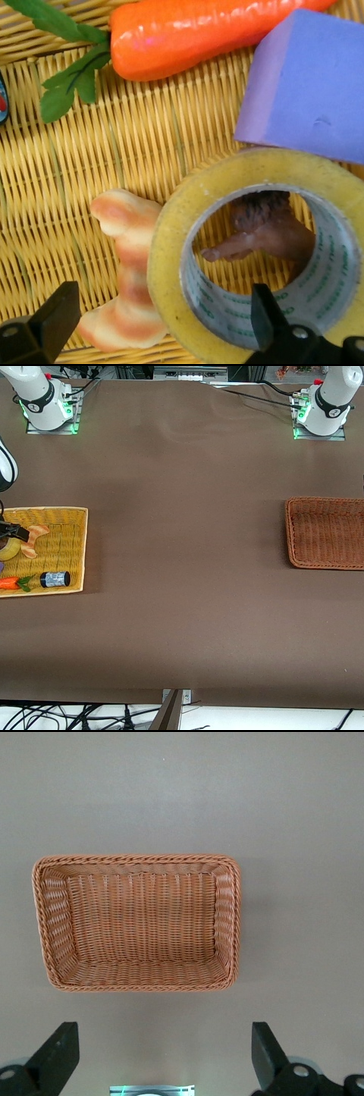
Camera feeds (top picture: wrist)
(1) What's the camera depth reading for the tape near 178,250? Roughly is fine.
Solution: 0.13 m.
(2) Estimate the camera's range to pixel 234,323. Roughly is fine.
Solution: 0.16 m.
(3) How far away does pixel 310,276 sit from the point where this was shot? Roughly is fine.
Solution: 0.17 m.
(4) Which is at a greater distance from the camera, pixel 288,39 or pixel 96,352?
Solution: Pixel 96,352.
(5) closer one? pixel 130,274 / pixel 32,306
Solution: Pixel 130,274.
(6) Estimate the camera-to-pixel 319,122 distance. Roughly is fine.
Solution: 0.14 m.
